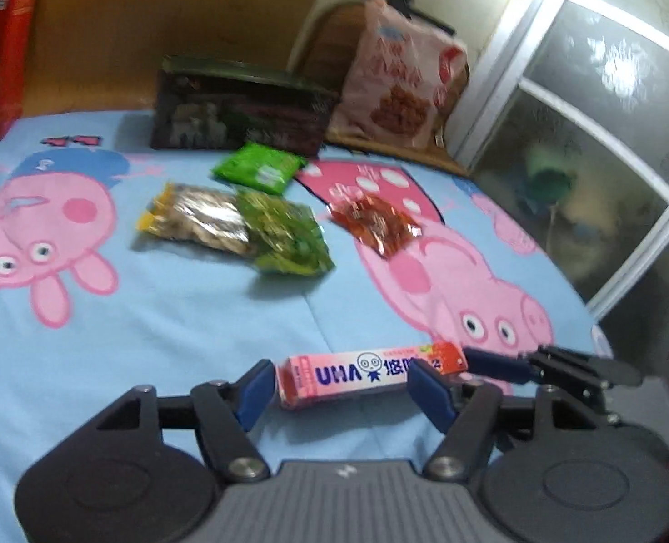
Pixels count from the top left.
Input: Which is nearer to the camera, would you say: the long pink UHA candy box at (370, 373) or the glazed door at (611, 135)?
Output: Pretty sure it's the long pink UHA candy box.
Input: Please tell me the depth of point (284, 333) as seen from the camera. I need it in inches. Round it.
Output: That's 7 inches.
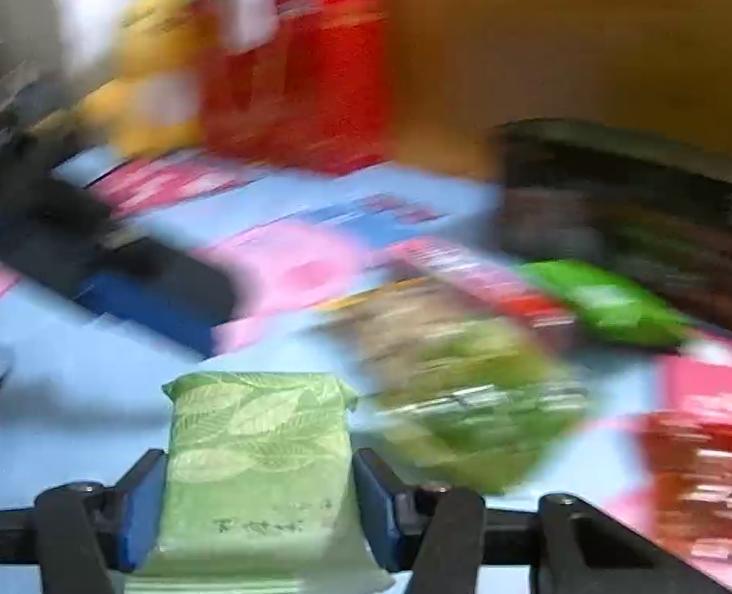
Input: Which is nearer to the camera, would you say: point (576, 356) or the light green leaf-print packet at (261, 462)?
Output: Pretty sure it's the light green leaf-print packet at (261, 462).
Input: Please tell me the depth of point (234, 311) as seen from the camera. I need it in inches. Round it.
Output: That's 6 inches.
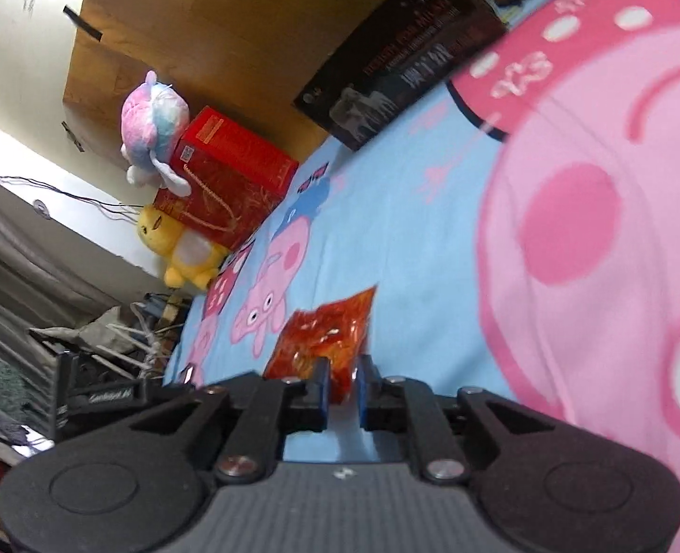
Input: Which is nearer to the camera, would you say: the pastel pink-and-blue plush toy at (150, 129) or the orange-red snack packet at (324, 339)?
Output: Pretty sure it's the orange-red snack packet.
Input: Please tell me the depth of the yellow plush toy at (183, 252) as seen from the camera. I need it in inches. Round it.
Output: That's 26 inches.
